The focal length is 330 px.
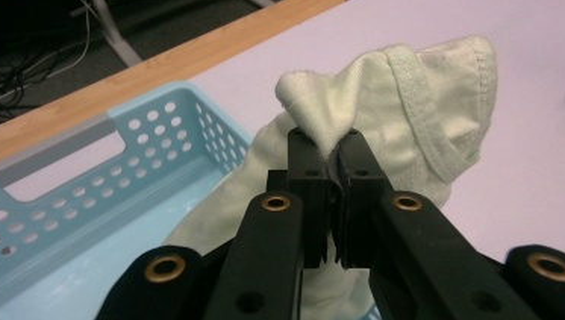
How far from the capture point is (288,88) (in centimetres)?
10.2

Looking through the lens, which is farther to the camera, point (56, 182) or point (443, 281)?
point (56, 182)

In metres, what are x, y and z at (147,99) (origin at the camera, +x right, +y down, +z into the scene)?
(-0.104, -0.047, 0.260)

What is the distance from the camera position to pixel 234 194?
0.121 metres

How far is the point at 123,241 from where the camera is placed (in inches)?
10.91

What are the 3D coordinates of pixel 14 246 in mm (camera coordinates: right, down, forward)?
(-201, 65, 255)

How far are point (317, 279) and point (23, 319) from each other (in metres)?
0.254

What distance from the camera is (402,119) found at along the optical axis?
0.113 metres

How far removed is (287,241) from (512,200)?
30.3 cm

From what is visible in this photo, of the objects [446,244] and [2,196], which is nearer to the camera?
[446,244]

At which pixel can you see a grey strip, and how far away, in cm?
(52,149), 23.4 cm

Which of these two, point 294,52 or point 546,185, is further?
point 294,52

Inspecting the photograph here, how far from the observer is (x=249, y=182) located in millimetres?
118

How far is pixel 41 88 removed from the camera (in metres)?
1.502

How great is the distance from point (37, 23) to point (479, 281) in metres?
1.991

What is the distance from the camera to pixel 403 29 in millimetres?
461

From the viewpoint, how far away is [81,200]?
0.876 feet

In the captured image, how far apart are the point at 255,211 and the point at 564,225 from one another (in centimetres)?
31.7
